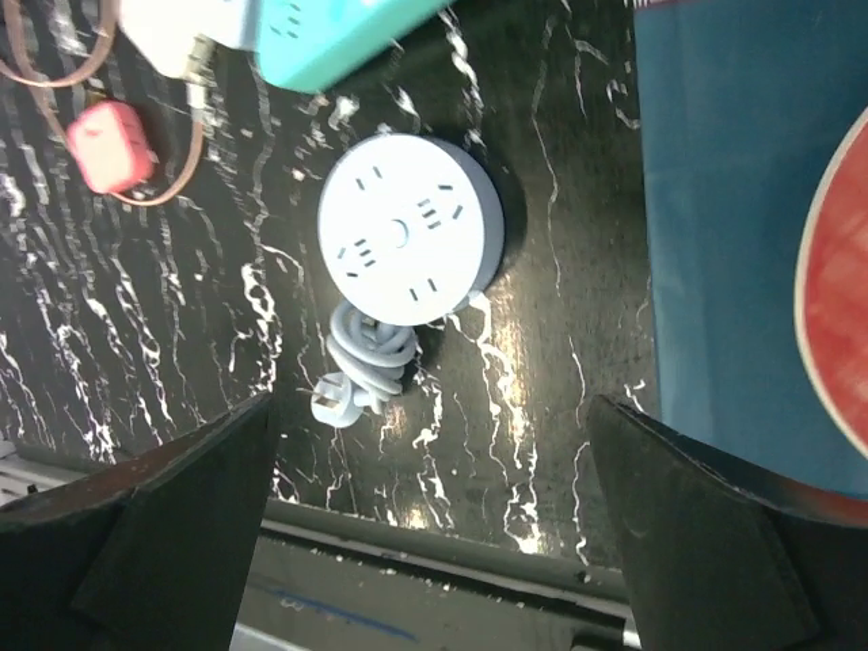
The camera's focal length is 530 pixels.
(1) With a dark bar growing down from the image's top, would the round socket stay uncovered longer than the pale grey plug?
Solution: no
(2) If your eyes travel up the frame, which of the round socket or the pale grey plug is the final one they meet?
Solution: the round socket
